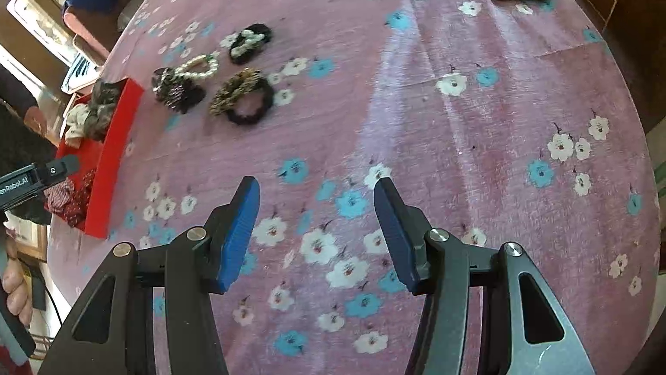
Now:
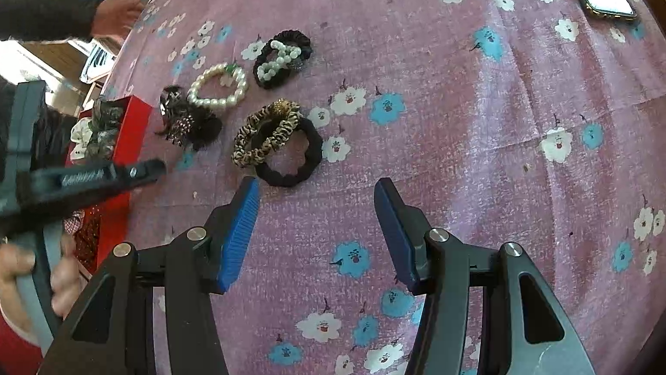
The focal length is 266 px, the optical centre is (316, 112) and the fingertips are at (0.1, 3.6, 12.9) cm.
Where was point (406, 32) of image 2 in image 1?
[340, 19]
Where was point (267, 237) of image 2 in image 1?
[231, 162]
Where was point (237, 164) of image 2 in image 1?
[212, 114]
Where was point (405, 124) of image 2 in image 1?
[333, 77]
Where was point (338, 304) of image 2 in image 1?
[284, 208]
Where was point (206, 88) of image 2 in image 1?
[191, 69]
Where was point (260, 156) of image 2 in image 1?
[229, 104]
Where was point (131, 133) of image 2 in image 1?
[126, 108]
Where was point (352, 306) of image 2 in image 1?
[295, 208]
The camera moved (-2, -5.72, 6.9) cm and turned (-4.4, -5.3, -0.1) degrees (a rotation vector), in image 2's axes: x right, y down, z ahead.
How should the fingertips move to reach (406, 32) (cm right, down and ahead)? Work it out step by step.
In image 1: (340, 19)
Lens distortion: too large to triangulate
Depth ≈ 18.8 cm
Right of the camera ≈ 6.9 cm
Down from the camera ≈ -6.2 cm
From the fingertips = (right, down, depth) − fingertips = (6.9, -6.2, 18.8) − (0.1, 3.6, 12.9) = (6.8, -9.8, 5.9) cm
Between the fingers? no
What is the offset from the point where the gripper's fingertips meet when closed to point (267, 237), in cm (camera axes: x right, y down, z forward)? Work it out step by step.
In image 1: (231, 162)
Lens distortion: too large to triangulate
Depth ≈ 16.4 cm
Right of the camera ≈ -3.4 cm
Down from the camera ≈ 8.5 cm
From the fingertips = (right, down, depth) − fingertips = (-3.4, 8.5, 16.4) − (0.1, 3.6, 12.9) = (-3.5, 4.9, 3.5) cm
Between the fingers? no
